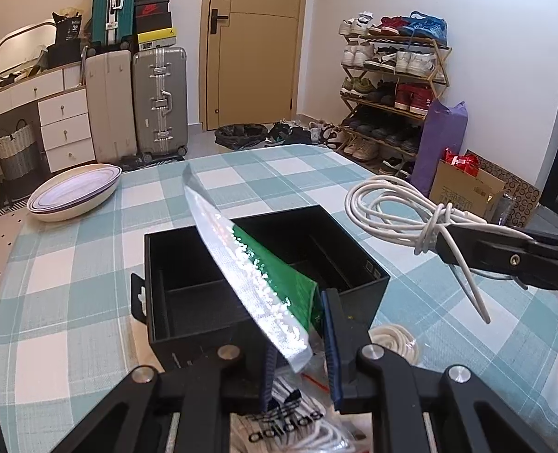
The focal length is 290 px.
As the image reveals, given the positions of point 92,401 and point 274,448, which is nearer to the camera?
point 274,448

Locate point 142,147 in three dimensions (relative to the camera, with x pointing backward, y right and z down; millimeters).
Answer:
(-1660, -895, -506)

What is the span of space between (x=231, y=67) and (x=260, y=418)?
7.986 ft

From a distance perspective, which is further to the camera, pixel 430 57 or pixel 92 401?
pixel 430 57

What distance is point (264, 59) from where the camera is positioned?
2.17 m

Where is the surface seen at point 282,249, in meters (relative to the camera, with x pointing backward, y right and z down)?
(-0.302, 0.003, 0.024)

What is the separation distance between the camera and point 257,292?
7.3 cm

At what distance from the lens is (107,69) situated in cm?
126.5

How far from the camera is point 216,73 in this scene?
80.78 inches

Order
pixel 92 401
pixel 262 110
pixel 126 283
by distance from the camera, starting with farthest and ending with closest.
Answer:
pixel 262 110 > pixel 126 283 > pixel 92 401

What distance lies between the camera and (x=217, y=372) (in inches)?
2.77

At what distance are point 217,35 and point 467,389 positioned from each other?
244.5cm

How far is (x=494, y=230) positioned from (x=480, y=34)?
1.59m

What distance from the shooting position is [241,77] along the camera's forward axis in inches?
85.44

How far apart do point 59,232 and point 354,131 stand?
1.74 metres

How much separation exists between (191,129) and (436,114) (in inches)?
72.64

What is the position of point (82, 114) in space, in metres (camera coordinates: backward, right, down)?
(-1.333, -1.216, -0.669)

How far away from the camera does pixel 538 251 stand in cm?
8.4

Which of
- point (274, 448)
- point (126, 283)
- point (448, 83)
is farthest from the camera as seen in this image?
point (448, 83)

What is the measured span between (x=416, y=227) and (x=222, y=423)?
13.4 centimetres

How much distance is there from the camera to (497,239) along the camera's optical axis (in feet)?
0.34

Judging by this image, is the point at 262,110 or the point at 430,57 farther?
the point at 262,110

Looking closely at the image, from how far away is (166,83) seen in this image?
1493 millimetres
